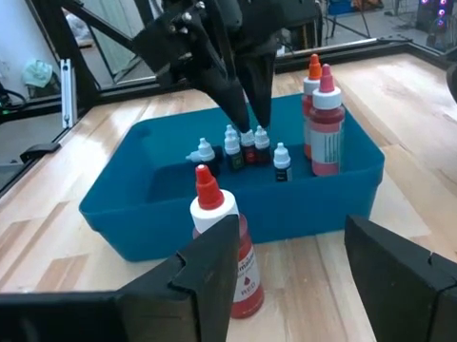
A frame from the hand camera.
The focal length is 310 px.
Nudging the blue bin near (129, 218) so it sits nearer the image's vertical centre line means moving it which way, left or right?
right
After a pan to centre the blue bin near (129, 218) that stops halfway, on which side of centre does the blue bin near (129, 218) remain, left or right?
left
